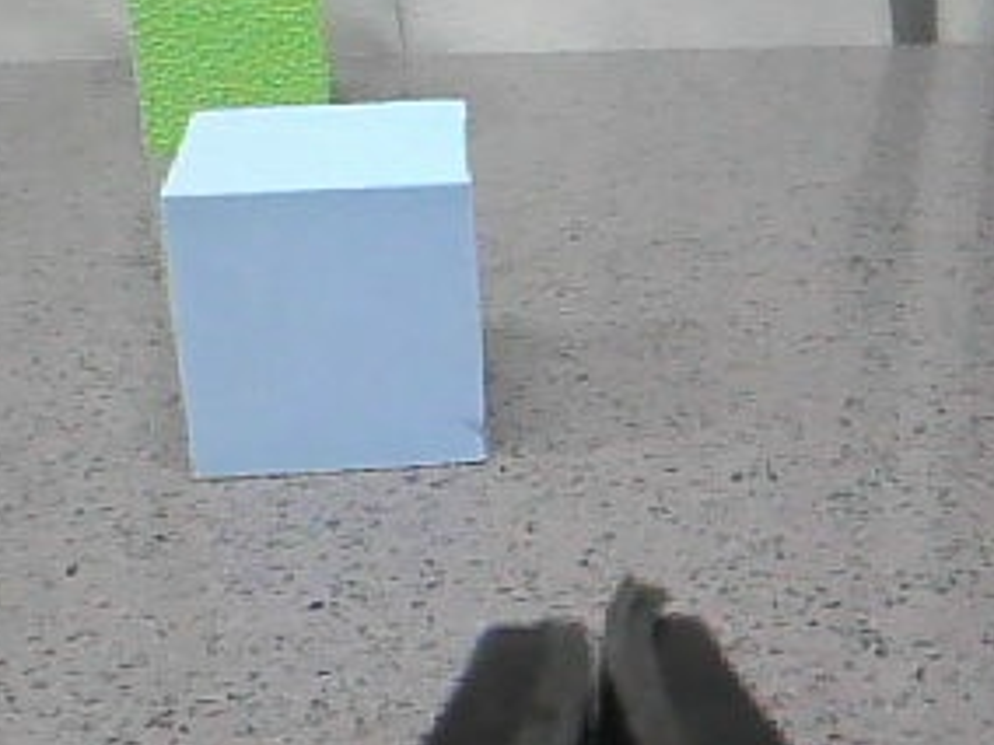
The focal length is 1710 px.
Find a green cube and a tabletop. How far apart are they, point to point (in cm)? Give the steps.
Green cube: at (225, 29), depth ~ 55.0 cm
Tabletop: at (943, 589), depth ~ 30.2 cm
Gap in the image plane ~ 22.9 cm
Depth gap = 55.0 - 30.2 = 24.8 cm
Distance = sqrt(gap in the image plane**2 + depth gap**2) = sqrt(22.9**2 + 24.8**2) = 33.8 cm
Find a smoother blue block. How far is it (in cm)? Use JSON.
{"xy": [330, 288], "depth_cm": 33.5}
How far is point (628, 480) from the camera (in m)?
0.345
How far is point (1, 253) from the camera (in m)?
0.482
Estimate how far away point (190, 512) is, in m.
0.337
